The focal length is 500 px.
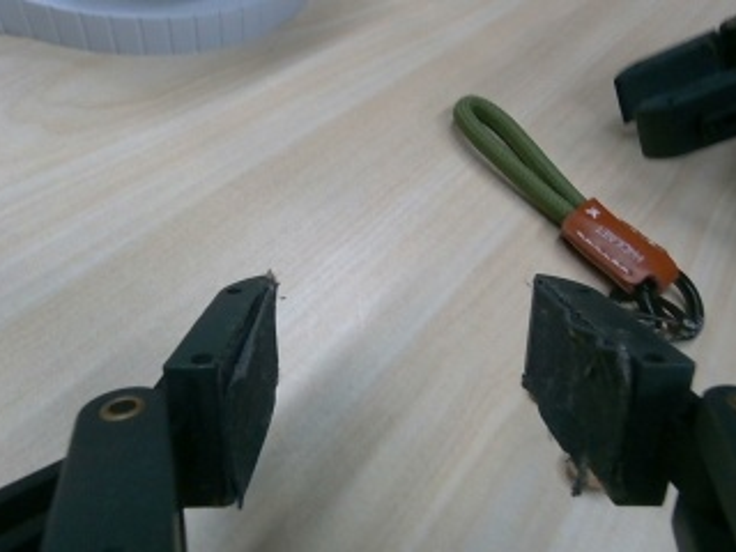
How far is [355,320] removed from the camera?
0.486 ft

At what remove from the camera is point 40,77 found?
0.582 feet

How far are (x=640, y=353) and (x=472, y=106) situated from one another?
162mm

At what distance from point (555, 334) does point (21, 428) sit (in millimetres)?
119

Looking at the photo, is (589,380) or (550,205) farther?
(550,205)

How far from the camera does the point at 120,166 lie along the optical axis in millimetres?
162

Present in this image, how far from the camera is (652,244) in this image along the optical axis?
17.2 centimetres

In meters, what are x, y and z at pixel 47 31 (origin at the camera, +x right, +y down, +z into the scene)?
(-0.120, -0.092, 0.184)

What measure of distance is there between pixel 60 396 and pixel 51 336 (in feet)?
0.06

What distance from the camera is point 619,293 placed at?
172 mm

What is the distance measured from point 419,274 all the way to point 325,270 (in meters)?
0.03

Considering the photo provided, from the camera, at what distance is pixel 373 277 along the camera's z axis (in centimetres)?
15.8

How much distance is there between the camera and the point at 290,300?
14.8cm

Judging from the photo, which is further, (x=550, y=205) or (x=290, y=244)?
(x=550, y=205)

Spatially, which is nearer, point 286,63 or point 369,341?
point 369,341

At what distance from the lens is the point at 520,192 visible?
19.4cm

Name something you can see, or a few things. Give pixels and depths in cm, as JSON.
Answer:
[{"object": "keychain", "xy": [566, 212], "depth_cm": 18.3}]

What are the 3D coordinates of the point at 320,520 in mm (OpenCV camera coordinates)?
(-11, 58, 117)
